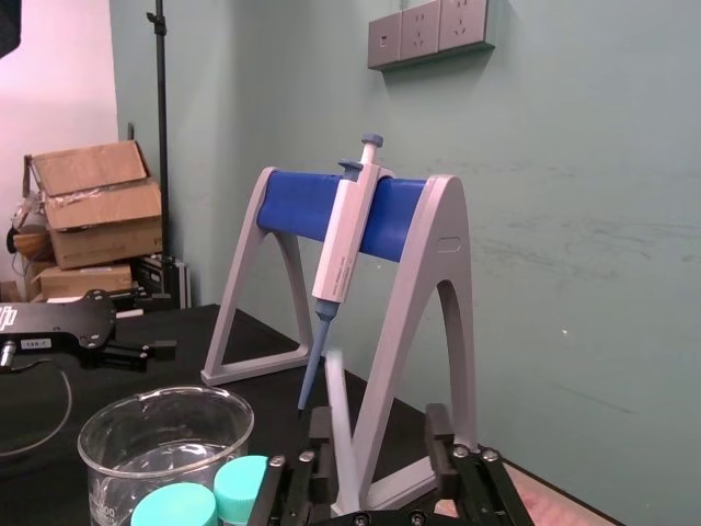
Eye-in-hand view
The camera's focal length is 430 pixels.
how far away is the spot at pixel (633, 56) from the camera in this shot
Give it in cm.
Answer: 54.8 cm
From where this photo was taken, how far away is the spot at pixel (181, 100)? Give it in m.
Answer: 1.624 m
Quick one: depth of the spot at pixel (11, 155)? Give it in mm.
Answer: 2070 mm
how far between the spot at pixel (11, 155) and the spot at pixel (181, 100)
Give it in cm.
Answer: 110.3 cm
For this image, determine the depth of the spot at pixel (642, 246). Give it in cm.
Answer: 56.0 cm
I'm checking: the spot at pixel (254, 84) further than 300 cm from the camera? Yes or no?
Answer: No
